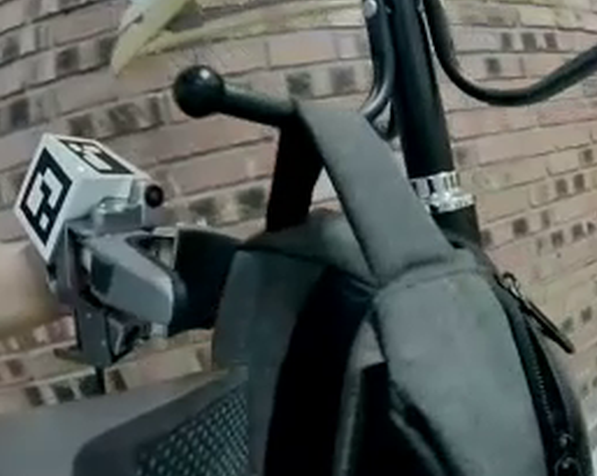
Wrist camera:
Of the spot at pixel <528, 172> and the spot at pixel <198, 91>, the one farther from the camera is the spot at pixel <528, 172>.
Of the spot at pixel <419, 105> and the spot at pixel <544, 300>, the one farther from the camera is the spot at pixel <544, 300>.
The distance from the camera to the spot at pixel <361, 75> is 0.594 m.
The spot at pixel <163, 347> is at a depth of 0.637 m.
As far as I can tell, the spot at pixel <198, 217> is 0.611 m from the camera.
